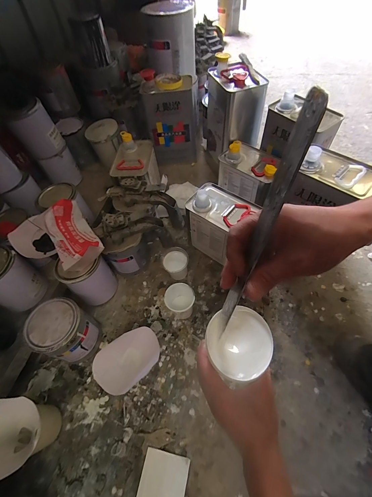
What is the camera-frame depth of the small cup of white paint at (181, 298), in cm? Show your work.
Edges: (179, 282), (179, 319)
Physical size across the view ≈ 8.8 cm
Size in pixels = 319 - 282 = 37 px
Focal length ≈ 240 px
Distance from the camera = focal length · physical size / size in pixels = 240 · 8.8 / 37 = 57.1 cm
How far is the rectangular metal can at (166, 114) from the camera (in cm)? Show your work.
Edges: (168, 78), (172, 163)
Physical size across the view ≈ 29.7 cm
Size in pixels = √((172 - 168)² + (163 - 78)²) = 85 px
Distance from the camera = focal length · physical size / size in pixels = 240 · 29.7 / 85 = 83.9 cm
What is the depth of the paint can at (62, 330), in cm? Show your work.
Edges: (22, 330), (101, 330)
Physical size across the view ≈ 17.3 cm
Size in pixels = 101 - 22 = 79 px
Distance from the camera = focal length · physical size / size in pixels = 240 · 17.3 / 79 = 52.6 cm
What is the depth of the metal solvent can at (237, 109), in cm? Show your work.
Edges: (219, 63), (217, 170)
Physical size across the view ≈ 32.6 cm
Size in pixels = √((219 - 217)² + (170 - 63)²) = 107 px
Distance from the camera = focal length · physical size / size in pixels = 240 · 32.6 / 107 = 73.1 cm
